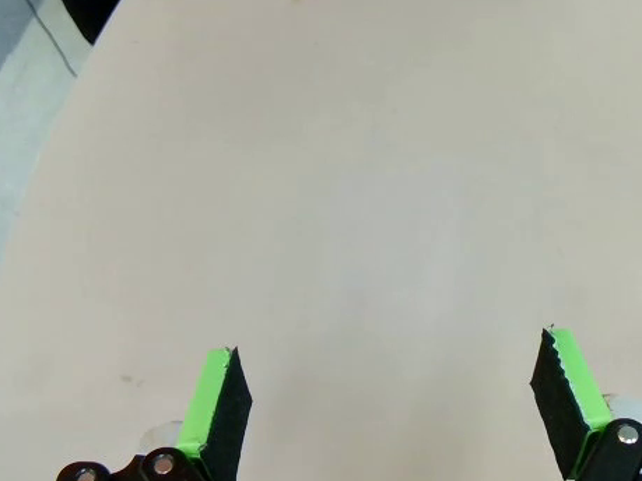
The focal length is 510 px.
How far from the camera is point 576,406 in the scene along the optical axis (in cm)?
9.9

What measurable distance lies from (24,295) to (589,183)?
0.522 m

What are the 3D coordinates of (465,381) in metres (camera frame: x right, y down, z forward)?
(0.111, 0.110, 0.374)

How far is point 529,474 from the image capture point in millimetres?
352

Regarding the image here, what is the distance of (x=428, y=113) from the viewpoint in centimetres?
42.0

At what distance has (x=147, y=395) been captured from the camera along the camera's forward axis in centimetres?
39.2

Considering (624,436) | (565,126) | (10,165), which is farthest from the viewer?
(10,165)

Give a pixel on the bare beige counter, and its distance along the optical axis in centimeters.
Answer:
[378, 136], 42.0 centimeters

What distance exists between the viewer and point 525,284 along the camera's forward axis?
0.384 metres

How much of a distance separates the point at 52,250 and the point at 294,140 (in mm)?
245

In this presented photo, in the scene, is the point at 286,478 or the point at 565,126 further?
the point at 565,126

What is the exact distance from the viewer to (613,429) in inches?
3.36

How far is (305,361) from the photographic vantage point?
1.273ft

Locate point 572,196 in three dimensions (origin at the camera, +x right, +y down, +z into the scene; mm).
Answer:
(214, -37, 395)

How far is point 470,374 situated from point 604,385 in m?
0.118

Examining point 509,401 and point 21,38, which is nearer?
point 509,401

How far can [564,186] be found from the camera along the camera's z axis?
39.7 centimetres

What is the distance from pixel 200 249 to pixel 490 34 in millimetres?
328
